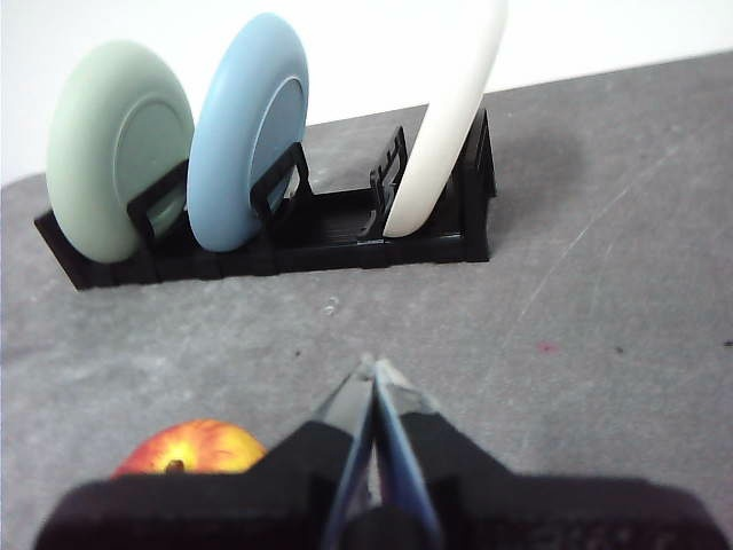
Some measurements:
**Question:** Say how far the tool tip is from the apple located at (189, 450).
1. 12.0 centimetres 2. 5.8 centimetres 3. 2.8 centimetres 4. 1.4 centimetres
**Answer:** 1.

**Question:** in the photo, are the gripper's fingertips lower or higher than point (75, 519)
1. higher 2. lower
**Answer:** 1.

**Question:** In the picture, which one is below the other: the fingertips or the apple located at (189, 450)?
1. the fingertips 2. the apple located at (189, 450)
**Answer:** 2.

